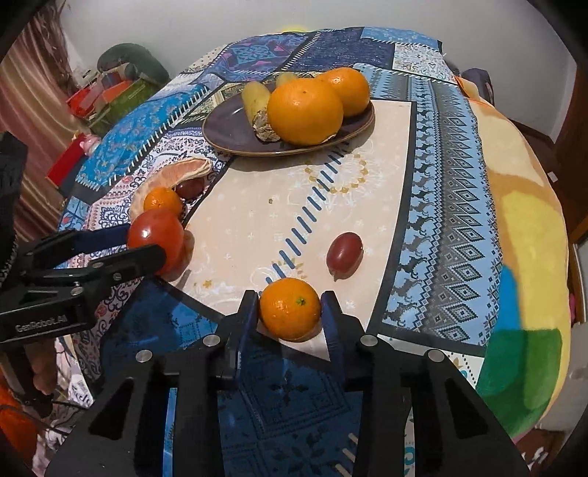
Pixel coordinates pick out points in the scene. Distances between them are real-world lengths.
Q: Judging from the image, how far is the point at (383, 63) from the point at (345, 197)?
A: ~34.6cm.
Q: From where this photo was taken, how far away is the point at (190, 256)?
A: ~16.6cm.
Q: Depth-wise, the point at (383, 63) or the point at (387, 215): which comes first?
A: The point at (387, 215).
